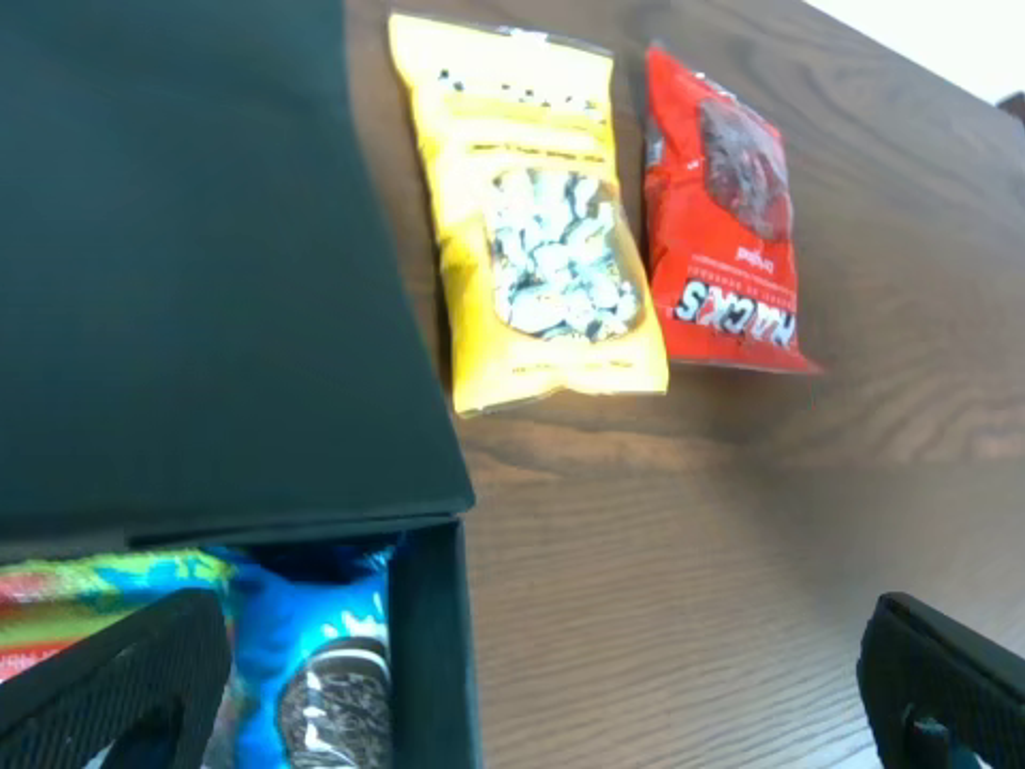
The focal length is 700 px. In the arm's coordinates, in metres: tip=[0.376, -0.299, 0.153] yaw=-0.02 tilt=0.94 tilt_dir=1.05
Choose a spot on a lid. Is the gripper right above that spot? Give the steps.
Lid: pixel (142, 372)
Spot straight below the gripper: (304, 624)
Gap right in the image ≈ -0.048 m
Gap up in the image ≈ 0.056 m
Image right, in the arm's axes = (cos(yaw), sin(yaw)) = (cos(-0.02), sin(-0.02)) = (1.000, -0.020)
Image up, in the arm's axes = (-sin(yaw), cos(yaw)) = (0.020, 1.000)
Move = gap right * image right + gap up * image up = -0.048 * (1.000, -0.020) + 0.056 * (0.020, 1.000) = (-0.047, 0.057) m
Goal = tip + move = (0.376, -0.299) + (-0.047, 0.057) = (0.329, -0.242) m
Distance to move = sqrt((-0.047)^2 + 0.057^2) = 0.074 m
Lined up (within 0.02 m)? 0.074 >= 0.02, so no
